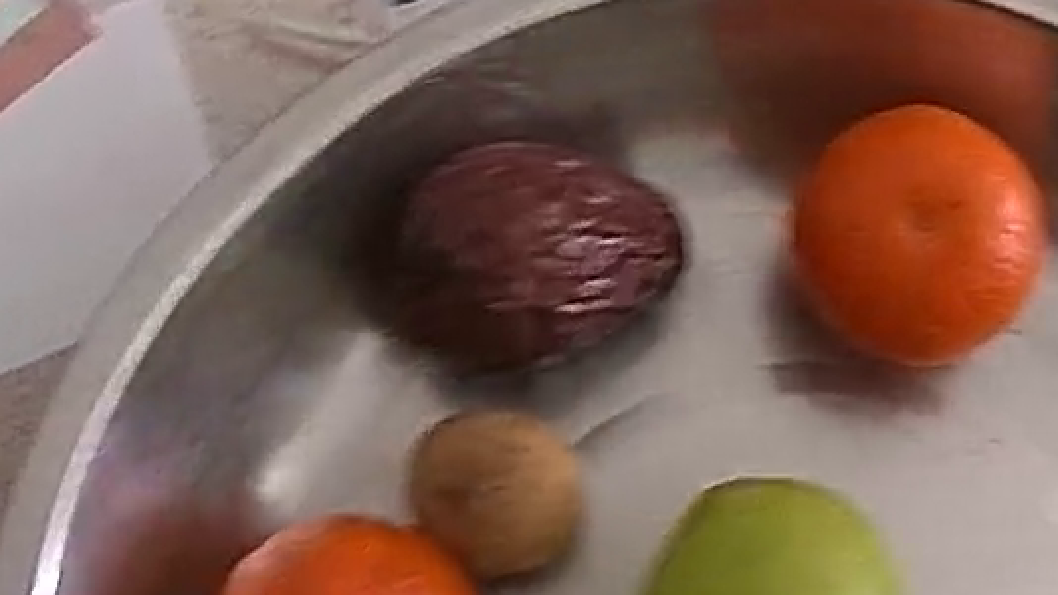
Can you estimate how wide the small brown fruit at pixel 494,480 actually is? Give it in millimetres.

26 millimetres

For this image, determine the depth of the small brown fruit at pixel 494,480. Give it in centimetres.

16.8 centimetres

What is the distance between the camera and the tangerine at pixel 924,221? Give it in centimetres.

16.2 centimetres

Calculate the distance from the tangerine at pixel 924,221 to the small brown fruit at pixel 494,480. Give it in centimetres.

7.2 centimetres

